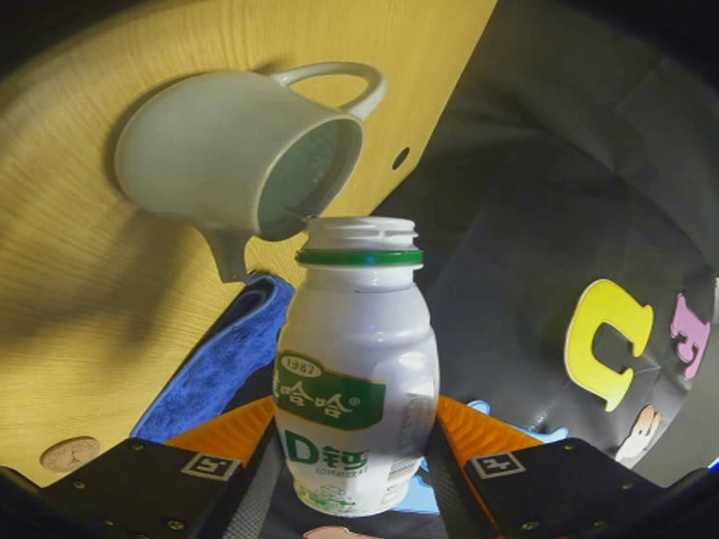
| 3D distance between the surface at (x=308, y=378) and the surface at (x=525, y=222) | 60 cm. |
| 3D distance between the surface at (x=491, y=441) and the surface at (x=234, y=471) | 9 cm. |
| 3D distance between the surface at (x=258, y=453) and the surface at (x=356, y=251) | 9 cm. |
